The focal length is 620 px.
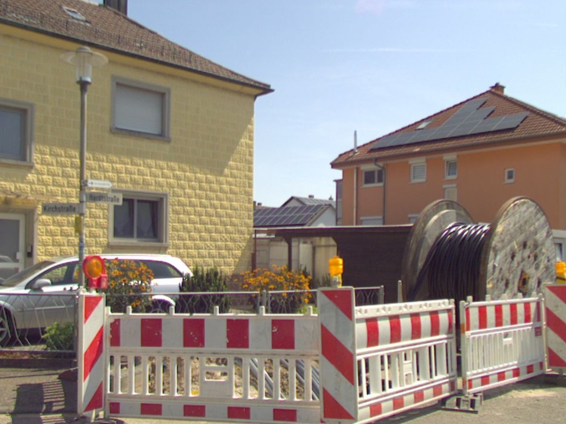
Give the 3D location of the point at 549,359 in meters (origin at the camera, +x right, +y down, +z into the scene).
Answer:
(3.32, 1.82, 8.22)

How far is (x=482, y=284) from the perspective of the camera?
8.95 metres

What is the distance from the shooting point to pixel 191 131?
1773 centimetres

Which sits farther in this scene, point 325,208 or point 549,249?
point 325,208

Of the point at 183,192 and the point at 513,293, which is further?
the point at 183,192

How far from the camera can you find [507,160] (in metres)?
30.4

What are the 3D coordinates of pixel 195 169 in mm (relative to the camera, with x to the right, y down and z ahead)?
(-2542, -1203, 17772)

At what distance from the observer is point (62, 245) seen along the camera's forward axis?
1466cm

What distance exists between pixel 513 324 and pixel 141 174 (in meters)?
11.1

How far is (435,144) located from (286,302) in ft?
79.0

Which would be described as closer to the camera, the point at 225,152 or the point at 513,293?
the point at 513,293

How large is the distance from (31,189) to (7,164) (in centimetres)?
79

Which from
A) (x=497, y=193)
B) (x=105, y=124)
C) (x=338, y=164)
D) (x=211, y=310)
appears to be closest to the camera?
(x=211, y=310)

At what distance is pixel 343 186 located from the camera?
1451 inches

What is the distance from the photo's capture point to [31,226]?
1414 cm

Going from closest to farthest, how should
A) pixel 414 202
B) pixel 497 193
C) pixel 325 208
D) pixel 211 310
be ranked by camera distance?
pixel 211 310 → pixel 497 193 → pixel 414 202 → pixel 325 208

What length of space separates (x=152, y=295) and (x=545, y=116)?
85.6 ft

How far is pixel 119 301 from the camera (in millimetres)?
8524

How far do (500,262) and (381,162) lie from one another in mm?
25335

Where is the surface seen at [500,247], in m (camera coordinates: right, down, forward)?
(3.01, 0.49, 9.12)

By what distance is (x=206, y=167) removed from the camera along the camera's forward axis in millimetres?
18083

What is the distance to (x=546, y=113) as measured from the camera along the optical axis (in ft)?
101

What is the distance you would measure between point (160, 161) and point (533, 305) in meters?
11.1
